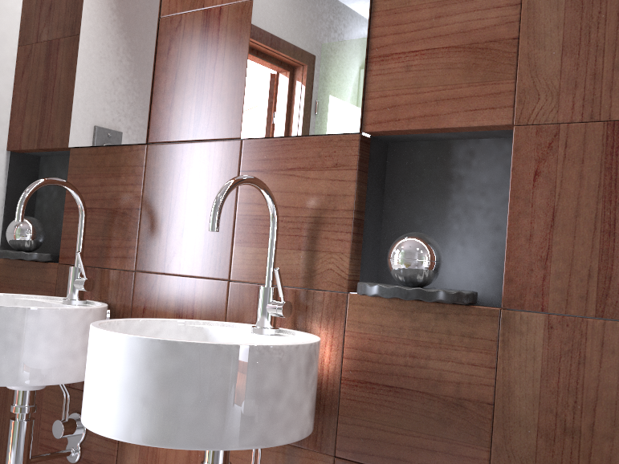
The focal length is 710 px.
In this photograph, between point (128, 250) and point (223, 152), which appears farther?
point (128, 250)

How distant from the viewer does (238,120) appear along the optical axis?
63.5 inches

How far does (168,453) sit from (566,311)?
0.98 metres

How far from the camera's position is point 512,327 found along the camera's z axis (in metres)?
1.19

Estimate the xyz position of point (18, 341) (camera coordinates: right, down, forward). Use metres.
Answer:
(-0.61, 0.23, 1.51)

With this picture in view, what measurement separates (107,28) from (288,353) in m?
1.16

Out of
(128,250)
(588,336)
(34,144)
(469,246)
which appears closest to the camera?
(588,336)

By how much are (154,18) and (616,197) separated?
4.02ft

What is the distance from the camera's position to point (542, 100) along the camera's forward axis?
47.0 inches

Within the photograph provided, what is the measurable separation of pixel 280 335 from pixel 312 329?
0.07 m

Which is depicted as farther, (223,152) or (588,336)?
(223,152)

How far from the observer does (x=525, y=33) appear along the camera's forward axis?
1.22m

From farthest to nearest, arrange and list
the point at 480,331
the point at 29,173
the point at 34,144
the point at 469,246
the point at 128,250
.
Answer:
the point at 29,173
the point at 34,144
the point at 128,250
the point at 469,246
the point at 480,331

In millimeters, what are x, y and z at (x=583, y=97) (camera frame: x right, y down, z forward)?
(451, -222, 1153)

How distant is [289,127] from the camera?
1517mm

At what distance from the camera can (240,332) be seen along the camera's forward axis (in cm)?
145

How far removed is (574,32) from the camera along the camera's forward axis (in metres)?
1.17

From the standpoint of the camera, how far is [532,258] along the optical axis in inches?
46.5

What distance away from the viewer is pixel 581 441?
1.11 meters

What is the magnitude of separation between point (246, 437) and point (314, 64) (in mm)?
772

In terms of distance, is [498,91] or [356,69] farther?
[356,69]

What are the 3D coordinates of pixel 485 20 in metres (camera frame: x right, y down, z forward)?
(0.32, -0.38, 1.27)

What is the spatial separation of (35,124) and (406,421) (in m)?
1.41
